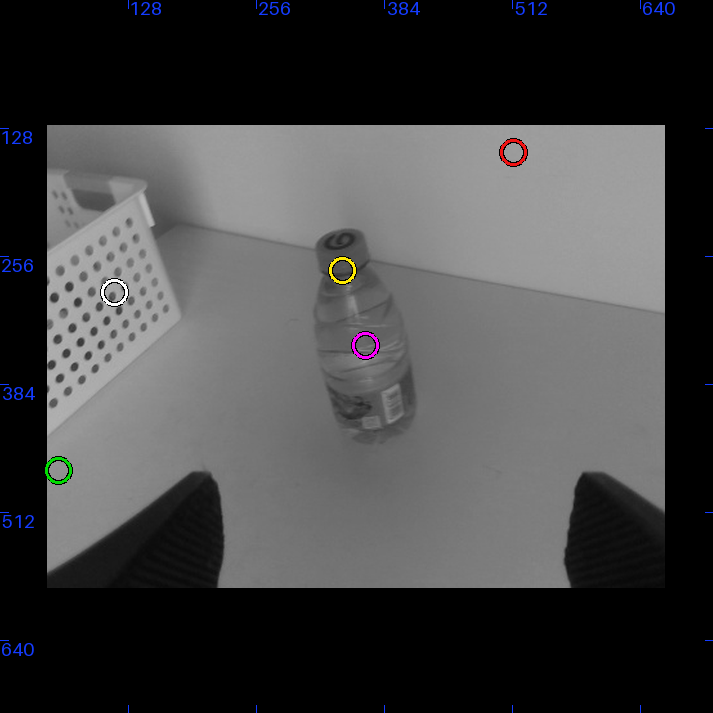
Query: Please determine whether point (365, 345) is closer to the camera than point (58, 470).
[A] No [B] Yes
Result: B
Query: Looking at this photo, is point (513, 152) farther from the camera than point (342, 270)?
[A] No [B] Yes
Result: B
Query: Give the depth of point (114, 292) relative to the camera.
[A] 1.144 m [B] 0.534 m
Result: B
